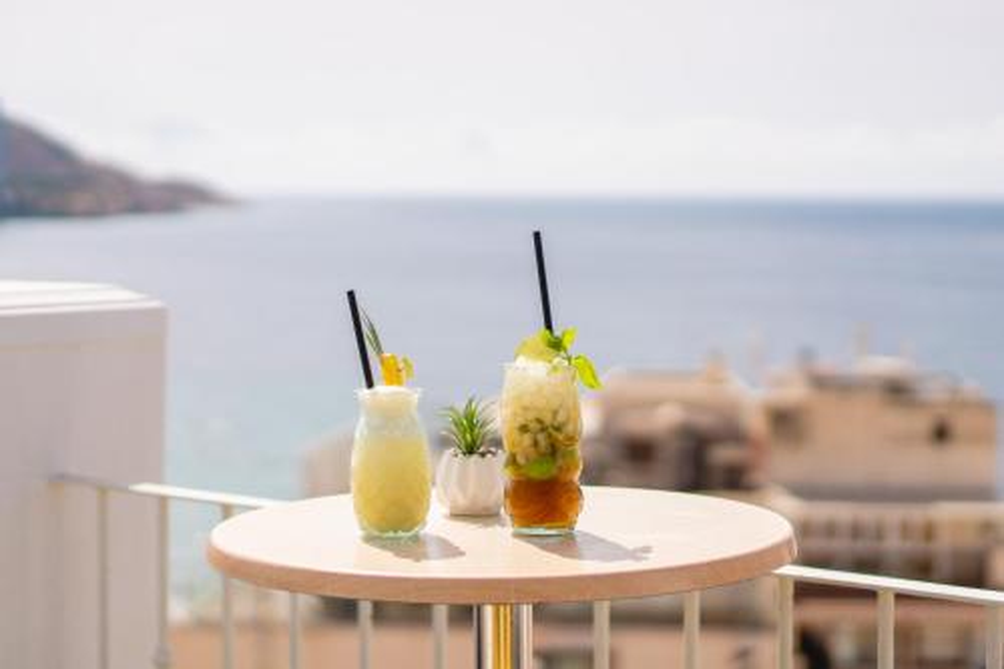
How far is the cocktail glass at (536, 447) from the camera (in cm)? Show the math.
Endpoints: (541, 361), (540, 535)
Physical size ~ 17.9 cm
Size in pixels = sqrt((541 - 540)**2 + (535 - 361)**2) = 174 px
Focal length ~ 2390 px
Distance = focal length * physical size / size in pixels = 2390 * 17.9 / 174 = 245.9 cm
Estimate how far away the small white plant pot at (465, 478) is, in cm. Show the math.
Endpoints: (454, 448), (454, 516)
Physical size ~ 7.4 cm
Size in pixels = 516 - 448 = 68 px
Distance = focal length * physical size / size in pixels = 2390 * 7.4 / 68 = 260.1 cm
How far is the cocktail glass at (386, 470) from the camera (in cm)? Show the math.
Endpoints: (391, 386), (391, 537)
Physical size ~ 15.8 cm
Size in pixels = 537 - 386 = 151 px
Distance = focal length * physical size / size in pixels = 2390 * 15.8 / 151 = 250.1 cm
